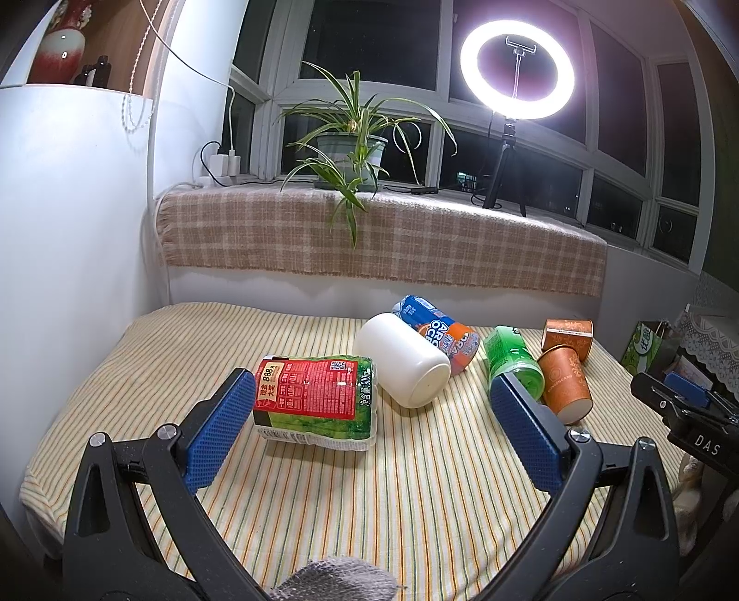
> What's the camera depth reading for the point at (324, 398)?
19.9 cm
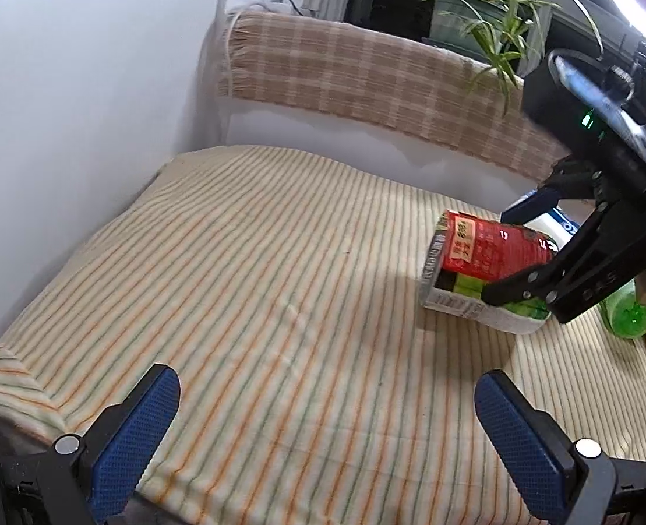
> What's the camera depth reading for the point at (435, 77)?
41.9 cm
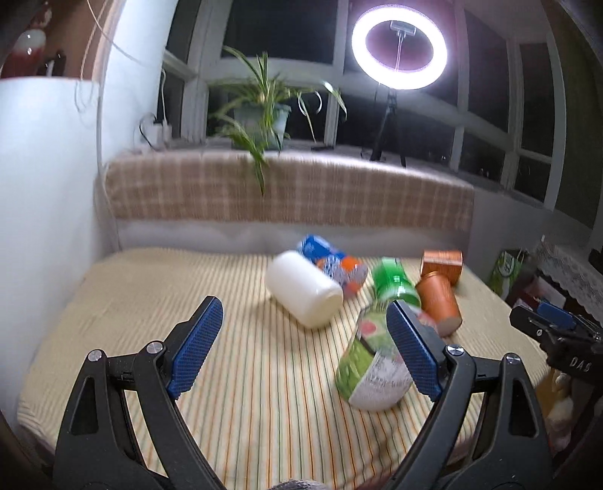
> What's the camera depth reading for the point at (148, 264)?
37.9 cm
